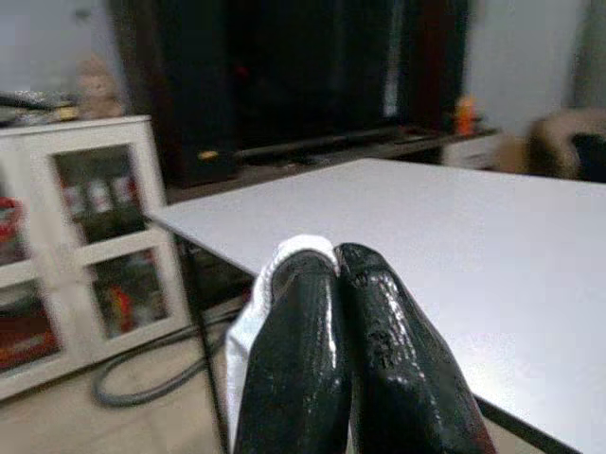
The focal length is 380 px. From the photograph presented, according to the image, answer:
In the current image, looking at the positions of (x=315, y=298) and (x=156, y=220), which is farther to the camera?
(x=156, y=220)

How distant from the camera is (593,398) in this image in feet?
0.86

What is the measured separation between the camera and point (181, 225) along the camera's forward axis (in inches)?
26.84

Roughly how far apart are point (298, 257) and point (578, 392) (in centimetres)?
28.8

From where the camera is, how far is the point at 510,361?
0.30 meters

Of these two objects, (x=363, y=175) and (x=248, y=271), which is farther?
(x=363, y=175)

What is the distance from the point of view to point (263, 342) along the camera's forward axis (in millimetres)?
67

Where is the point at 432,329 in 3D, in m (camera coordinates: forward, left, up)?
(0.067, -0.023, -0.019)

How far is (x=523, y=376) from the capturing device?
0.936ft

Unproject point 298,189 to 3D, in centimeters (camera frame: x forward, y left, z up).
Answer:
(85.1, 0.5, 7.4)

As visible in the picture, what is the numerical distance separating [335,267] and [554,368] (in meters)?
0.29

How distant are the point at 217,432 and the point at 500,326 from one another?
3.043ft

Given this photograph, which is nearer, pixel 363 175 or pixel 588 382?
pixel 588 382

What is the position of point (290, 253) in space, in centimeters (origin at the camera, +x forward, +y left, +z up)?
(9.6, 0.3, -0.8)

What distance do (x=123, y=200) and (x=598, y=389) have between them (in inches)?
51.02

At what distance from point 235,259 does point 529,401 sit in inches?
14.25

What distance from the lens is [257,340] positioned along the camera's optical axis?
0.07 m

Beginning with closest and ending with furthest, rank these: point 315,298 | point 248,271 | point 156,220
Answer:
point 315,298 → point 248,271 → point 156,220

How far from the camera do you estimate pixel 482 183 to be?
0.83m

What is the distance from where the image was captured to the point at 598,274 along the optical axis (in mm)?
414

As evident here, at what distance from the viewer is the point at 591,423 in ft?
0.80

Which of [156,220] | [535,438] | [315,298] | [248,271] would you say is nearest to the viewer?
[315,298]
